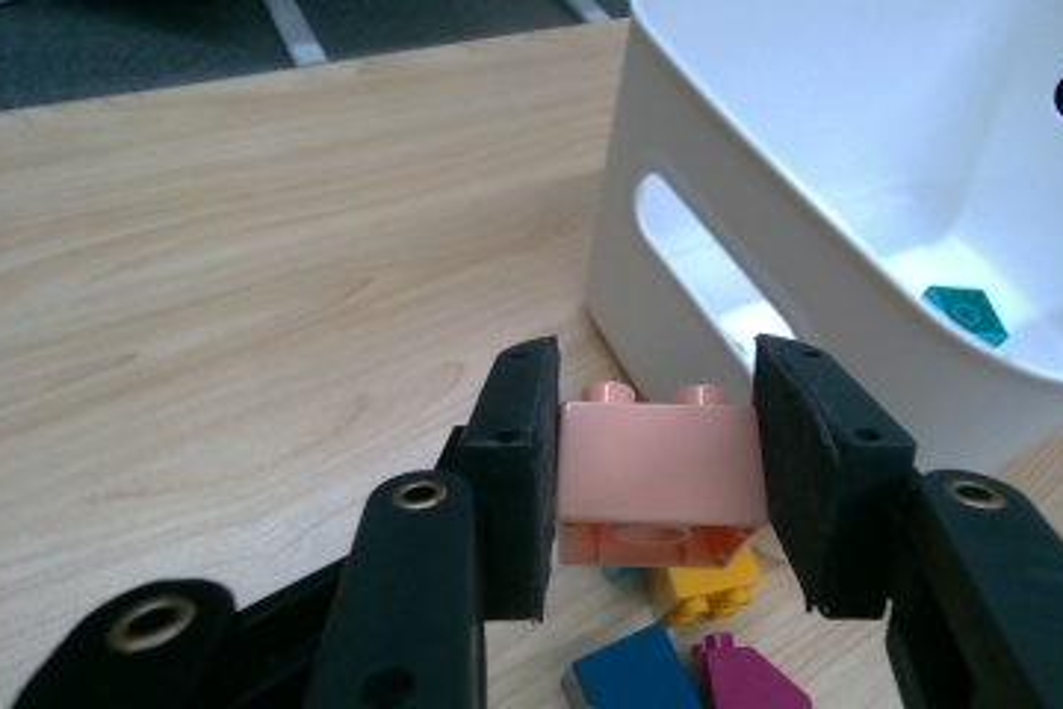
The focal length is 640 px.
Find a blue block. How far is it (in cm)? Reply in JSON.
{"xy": [630, 675], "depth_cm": 19.2}
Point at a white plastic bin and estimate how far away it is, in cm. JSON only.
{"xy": [857, 158], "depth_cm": 35.8}
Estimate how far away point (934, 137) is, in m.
0.358
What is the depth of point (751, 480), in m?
0.099
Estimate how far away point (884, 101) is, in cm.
33.0
